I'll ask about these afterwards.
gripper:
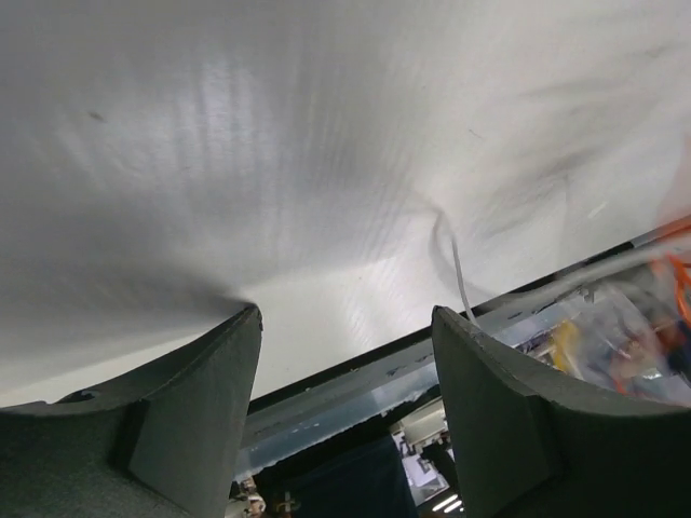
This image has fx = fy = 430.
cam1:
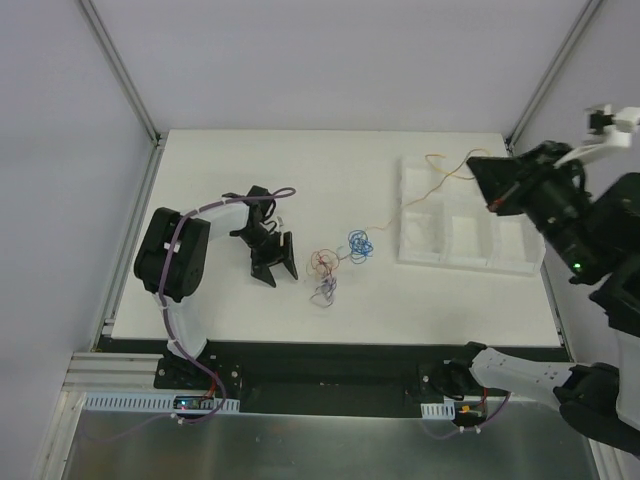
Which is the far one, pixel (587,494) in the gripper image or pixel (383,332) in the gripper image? pixel (383,332) in the gripper image
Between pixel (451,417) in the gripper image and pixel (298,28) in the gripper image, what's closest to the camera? pixel (298,28) in the gripper image
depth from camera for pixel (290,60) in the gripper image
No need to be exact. 7 centimetres
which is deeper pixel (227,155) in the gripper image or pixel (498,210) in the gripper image pixel (498,210) in the gripper image
